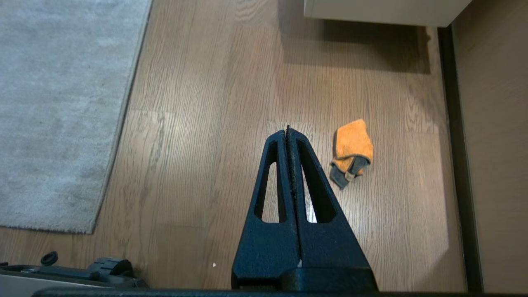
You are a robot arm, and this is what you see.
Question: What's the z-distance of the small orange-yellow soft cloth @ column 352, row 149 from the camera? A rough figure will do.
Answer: 66 centimeters

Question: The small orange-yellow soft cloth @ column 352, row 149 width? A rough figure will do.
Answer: 10 centimeters

